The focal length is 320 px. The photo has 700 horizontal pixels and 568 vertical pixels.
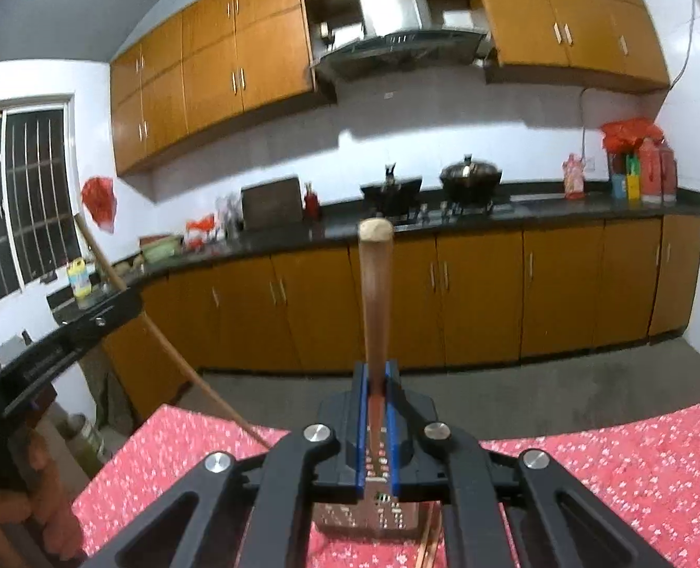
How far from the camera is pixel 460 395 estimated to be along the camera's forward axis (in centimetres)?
133.6

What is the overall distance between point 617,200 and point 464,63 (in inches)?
44.74

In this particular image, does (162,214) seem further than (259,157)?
Yes

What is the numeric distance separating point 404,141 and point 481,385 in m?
1.36

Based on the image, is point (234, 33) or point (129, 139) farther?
point (129, 139)

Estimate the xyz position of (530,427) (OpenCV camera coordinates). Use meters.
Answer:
(0.701, 0.570, 1.026)

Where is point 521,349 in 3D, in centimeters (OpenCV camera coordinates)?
(82.1, 31.6, 136.6)

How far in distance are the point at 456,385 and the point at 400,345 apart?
1.101 feet

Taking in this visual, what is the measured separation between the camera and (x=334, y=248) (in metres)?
1.40

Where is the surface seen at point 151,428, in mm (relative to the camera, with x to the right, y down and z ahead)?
(-421, 295, 526)

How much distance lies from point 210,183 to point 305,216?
0.80 m

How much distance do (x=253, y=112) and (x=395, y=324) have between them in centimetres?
135.2

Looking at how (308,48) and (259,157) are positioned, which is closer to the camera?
(308,48)

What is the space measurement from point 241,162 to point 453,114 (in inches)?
53.82

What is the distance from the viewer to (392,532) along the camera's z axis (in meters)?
0.28

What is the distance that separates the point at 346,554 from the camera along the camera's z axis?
0.27 metres

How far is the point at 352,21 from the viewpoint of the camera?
4.794 feet

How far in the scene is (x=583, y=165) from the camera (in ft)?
4.72

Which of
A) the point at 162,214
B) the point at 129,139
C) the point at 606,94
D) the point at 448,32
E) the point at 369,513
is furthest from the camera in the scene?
the point at 162,214

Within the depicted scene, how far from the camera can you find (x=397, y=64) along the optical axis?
1395 mm

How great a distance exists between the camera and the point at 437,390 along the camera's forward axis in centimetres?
140.1

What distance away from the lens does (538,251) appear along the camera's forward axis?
1189mm

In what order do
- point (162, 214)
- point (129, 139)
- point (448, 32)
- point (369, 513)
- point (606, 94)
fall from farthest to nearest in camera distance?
point (162, 214) > point (129, 139) > point (606, 94) > point (448, 32) > point (369, 513)
